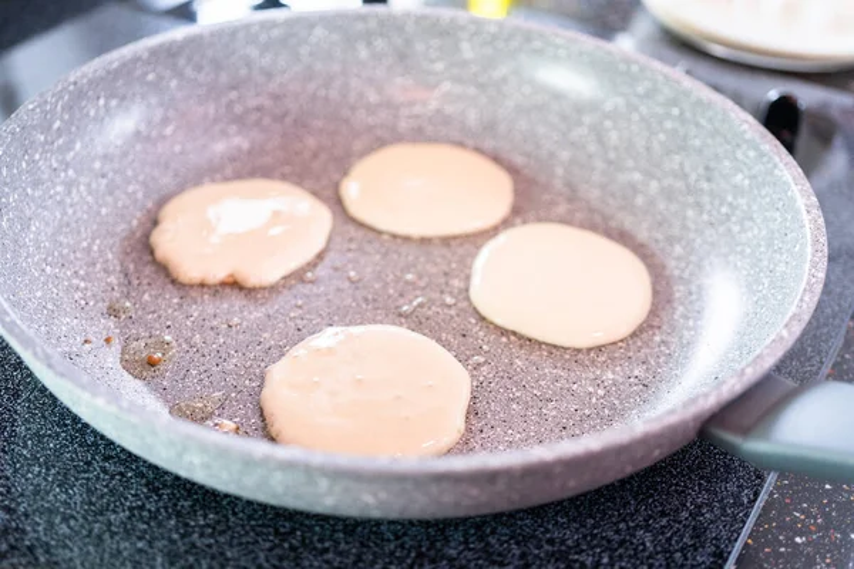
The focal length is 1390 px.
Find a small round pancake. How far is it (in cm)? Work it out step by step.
Pixel: (367, 393)
Opposite edges: (262, 391), (468, 396)
Span in pixels = sqrt((468 - 262)^2 + (396 - 391)^2) = 206 px
True span: about 7.3 cm
Distance from the camera = focal length * true span / span in pixels = 1390 * 7.3 / 206 = 49.3 cm
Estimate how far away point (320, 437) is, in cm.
47.5
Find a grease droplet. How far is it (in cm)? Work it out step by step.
Pixel: (198, 407)
Opposite edges: (172, 414), (224, 400)
Span in pixels = sqrt((224 - 172)^2 + (414 - 400)^2) = 54 px
True span: about 1.9 cm
Distance from the camera = focal length * true span / span in pixels = 1390 * 1.9 / 54 = 48.9 cm
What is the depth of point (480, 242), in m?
0.59
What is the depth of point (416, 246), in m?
0.58
